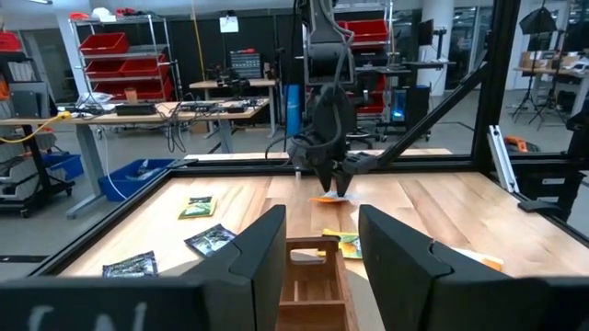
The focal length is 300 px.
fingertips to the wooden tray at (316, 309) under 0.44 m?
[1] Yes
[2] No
1
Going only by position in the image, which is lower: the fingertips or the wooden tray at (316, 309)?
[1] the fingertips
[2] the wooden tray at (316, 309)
2
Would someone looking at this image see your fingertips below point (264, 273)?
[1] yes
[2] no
2
